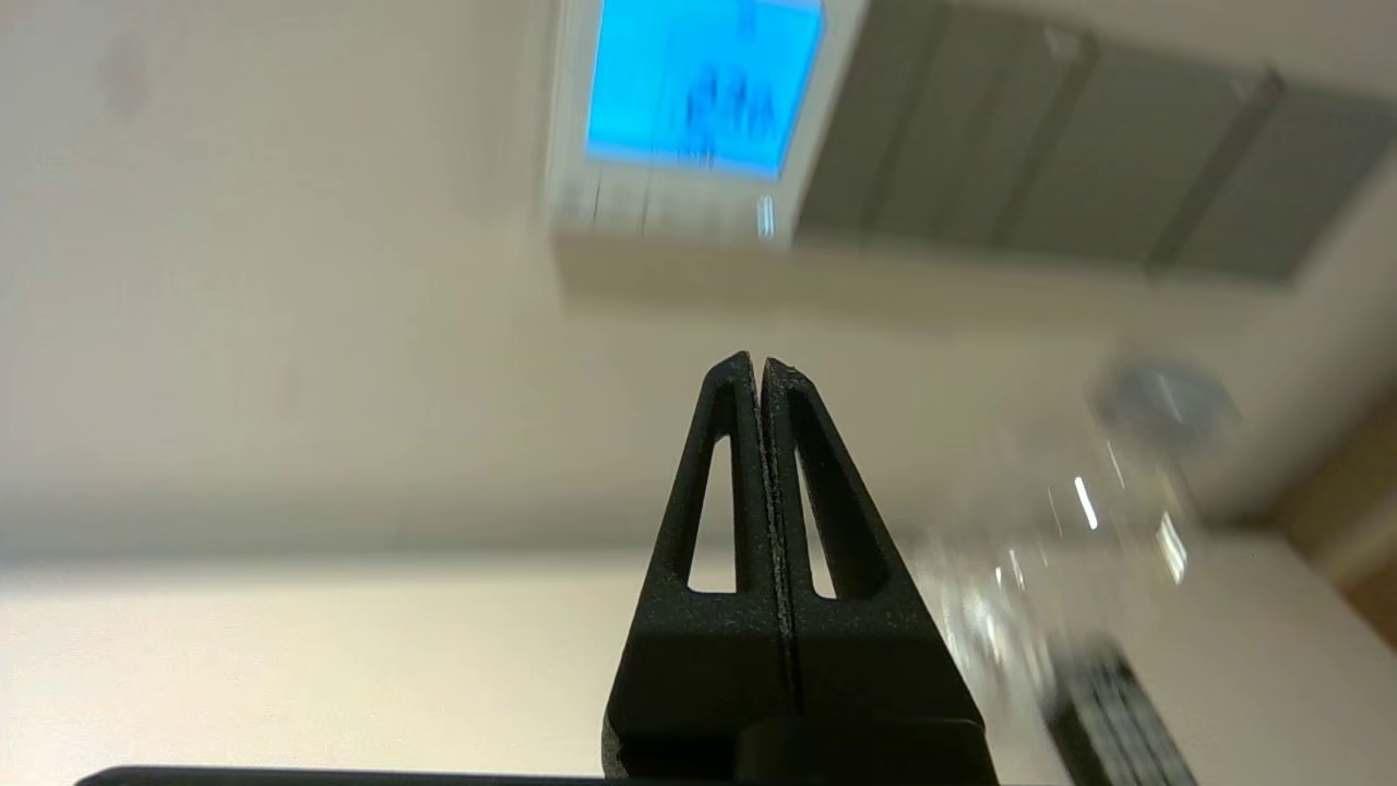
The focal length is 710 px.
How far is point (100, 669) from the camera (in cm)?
26.3
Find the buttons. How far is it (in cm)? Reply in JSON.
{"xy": [654, 206], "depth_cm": 25.1}
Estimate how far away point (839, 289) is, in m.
0.315
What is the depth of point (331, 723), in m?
0.268
